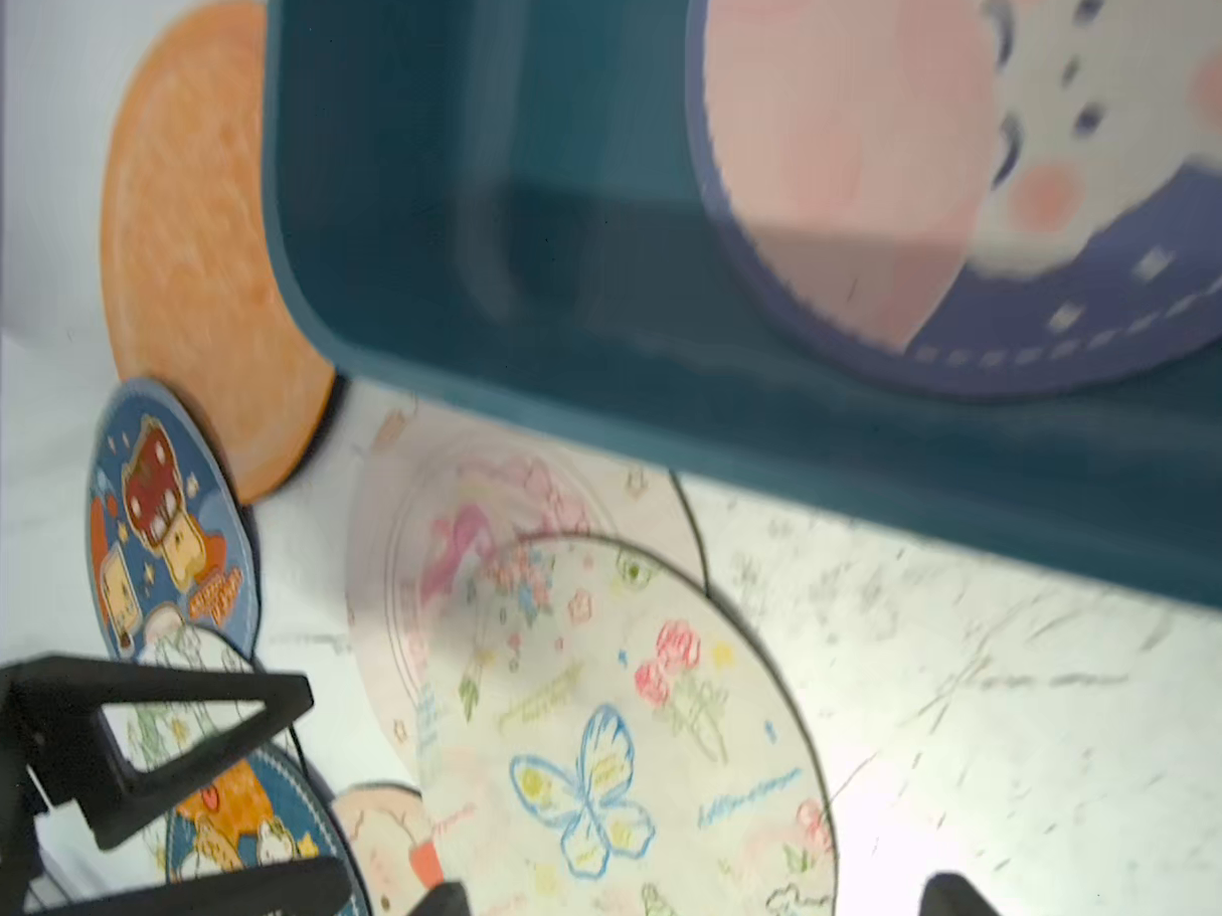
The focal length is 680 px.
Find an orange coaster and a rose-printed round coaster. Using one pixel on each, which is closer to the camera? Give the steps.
Orange coaster: pixel (194, 307), depth ~ 33.8 cm
Rose-printed round coaster: pixel (617, 763), depth ~ 24.2 cm
Depths: 24.2 < 33.8
Answer: rose-printed round coaster
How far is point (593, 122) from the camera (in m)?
0.221
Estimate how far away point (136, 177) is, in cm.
35.4
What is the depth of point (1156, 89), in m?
0.148
